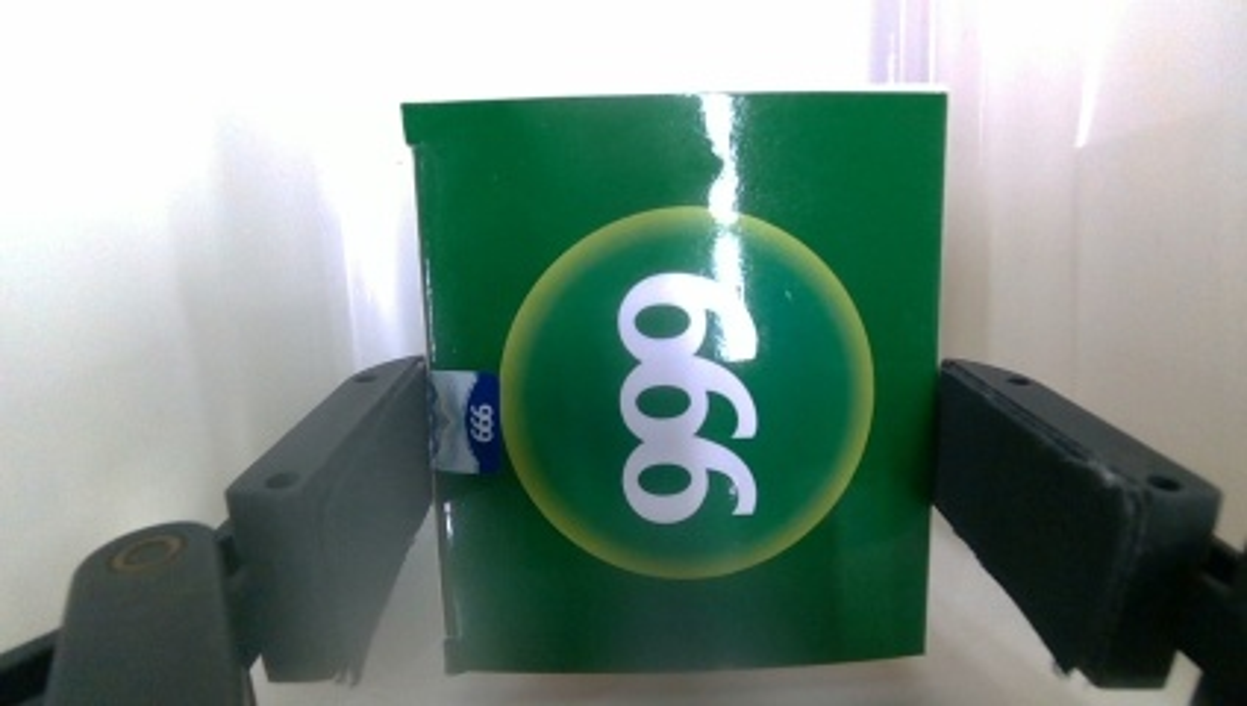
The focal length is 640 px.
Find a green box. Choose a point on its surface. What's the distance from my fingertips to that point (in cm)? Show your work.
Where the fingertips would meet: pixel (673, 389), depth ≈ 11.2 cm
Green box: pixel (680, 242), depth ≈ 7.9 cm
Ahead = object depth − fingertip depth = 7.9 − 11.2 = -3.3 cm
Right of the fingertips ≈ -0.2 cm
Down from the fingertips ≈ -2.0 cm
Distance = √(ahead² + right² + down²) = √((-3.3)² + (-0.2)² + (-2.0)²) = 3.9 cm
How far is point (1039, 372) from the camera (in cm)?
17.1
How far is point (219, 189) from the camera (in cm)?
17.2
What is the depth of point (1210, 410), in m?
0.17
